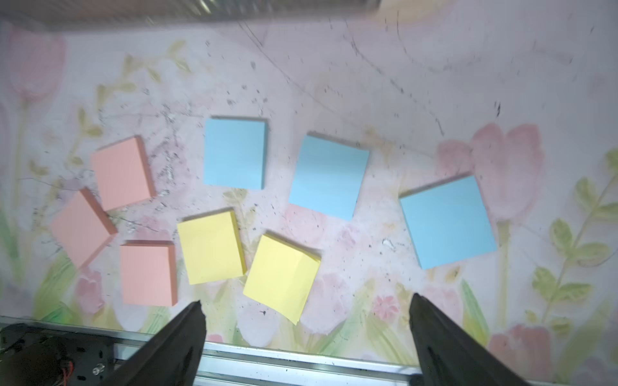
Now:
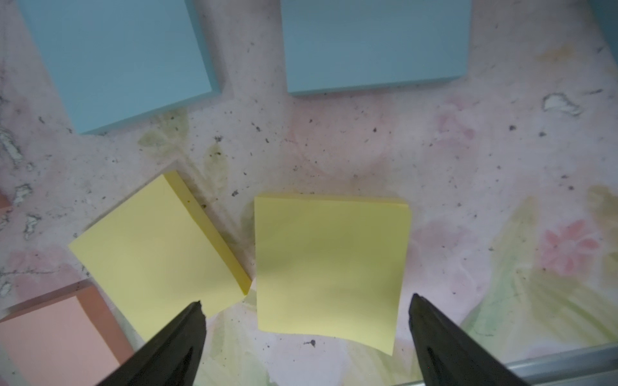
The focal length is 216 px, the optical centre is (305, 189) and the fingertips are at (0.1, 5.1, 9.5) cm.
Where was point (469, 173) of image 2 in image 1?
[350, 258]
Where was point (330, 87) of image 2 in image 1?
[303, 206]
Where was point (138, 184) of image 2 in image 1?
[215, 208]
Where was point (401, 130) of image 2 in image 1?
[327, 230]
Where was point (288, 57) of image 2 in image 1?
[291, 190]
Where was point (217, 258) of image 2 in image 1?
[237, 254]
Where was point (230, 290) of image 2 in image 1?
[237, 270]
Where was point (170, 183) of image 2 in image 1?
[231, 215]
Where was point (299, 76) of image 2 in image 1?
[294, 197]
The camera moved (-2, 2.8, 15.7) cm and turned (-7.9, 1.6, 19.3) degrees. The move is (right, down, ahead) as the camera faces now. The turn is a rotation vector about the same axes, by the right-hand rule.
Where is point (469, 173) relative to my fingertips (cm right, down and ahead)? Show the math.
In image 1: (350, 258)
Lens distortion: small
Without the rotation = (350, 258) rotated by (7.9, -1.6, -19.3) degrees = (357, 210)
Shift in x = 357 − 469 = -112 px
Pixels from centre = 357 − 305 = 52 px
Depth = (focal length × move right − pixels from centre × move ahead) / shift = (216 × (-2) − 52 × 15.7) / (-112) = (-432 − 816.4) / (-112) = -1248.4 / (-112) = 11.1 cm
Right of the camera = (x − centre x) × depth / focal length = (469 − 305) × 11.1 / 216 = 8.4 cm
Down from the camera = (y − centre y) × depth / focal length = (173 − 189) × 11.1 / 216 = -0.8 cm
From the fingertips = (right, down, depth) − fingertips = (8.4, -0.8, 11.1) − (0.1, 5.1, 9.5) = (8.3, -5.9, 1.6) cm
Is that point where the fingertips would close? no
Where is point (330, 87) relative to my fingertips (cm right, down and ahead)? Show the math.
In image 1: (303, 206)
Lens distortion: small, but non-square pixels can throw off triangulation
Estimated depth ≈ 9.6 cm
Right of the camera ≈ 1.1 cm
Down from the camera ≈ -4.2 cm
From the fingertips = (right, down, depth) − fingertips = (1.1, -4.2, 9.6) − (0.1, 5.1, 9.5) = (1.0, -9.3, 0.1) cm
Is that point where the fingertips would close? no
